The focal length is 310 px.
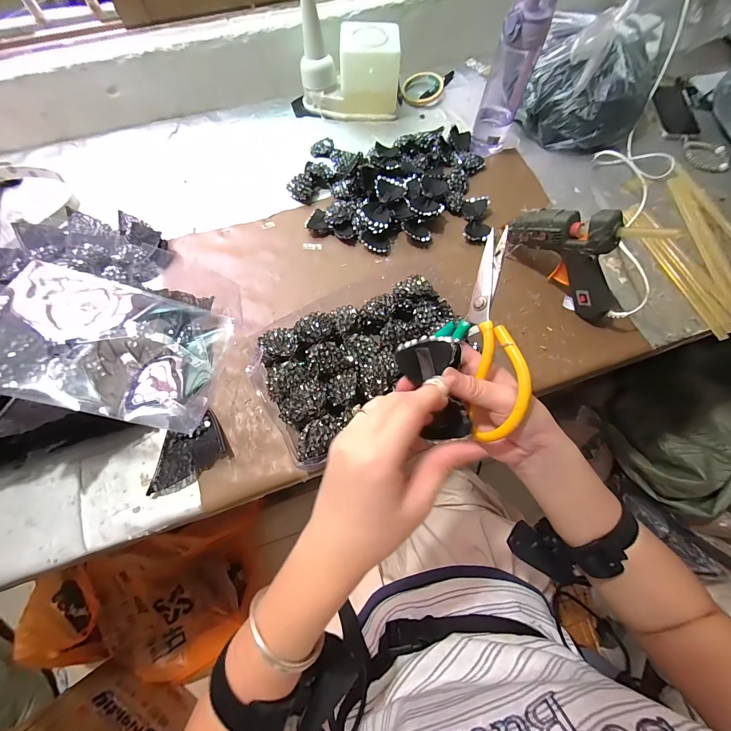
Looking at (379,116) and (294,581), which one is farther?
(379,116)

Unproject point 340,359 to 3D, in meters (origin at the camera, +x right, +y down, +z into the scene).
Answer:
(-0.033, -0.007, 0.412)

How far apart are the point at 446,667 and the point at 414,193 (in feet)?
2.16

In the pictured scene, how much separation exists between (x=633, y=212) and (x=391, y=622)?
77.0 cm

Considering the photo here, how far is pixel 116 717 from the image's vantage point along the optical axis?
734 millimetres

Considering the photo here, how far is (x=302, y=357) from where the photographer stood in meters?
0.41

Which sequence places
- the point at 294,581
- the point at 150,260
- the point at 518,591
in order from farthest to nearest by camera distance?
the point at 150,260 > the point at 518,591 > the point at 294,581

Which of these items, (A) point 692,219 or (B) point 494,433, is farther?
(A) point 692,219

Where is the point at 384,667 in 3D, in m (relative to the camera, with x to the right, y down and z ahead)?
(0.021, 0.327, 0.339)

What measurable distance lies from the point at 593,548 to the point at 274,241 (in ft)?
1.97

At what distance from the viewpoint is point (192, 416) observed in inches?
15.38

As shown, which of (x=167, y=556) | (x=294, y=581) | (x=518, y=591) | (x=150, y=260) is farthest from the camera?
(x=167, y=556)

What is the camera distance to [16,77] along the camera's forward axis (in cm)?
53.6

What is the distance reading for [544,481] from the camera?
28.5cm

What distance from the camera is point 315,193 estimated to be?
0.60 m

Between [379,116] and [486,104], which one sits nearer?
[486,104]

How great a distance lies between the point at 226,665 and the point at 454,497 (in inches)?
15.34

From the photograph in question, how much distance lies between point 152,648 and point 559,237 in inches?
51.62

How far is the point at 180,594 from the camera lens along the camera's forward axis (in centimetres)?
81.8

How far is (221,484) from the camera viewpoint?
0.41 metres

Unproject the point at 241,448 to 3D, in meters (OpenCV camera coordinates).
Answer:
(-0.169, 0.114, 0.427)

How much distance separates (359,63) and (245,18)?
23.8cm

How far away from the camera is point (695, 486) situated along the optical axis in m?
0.81
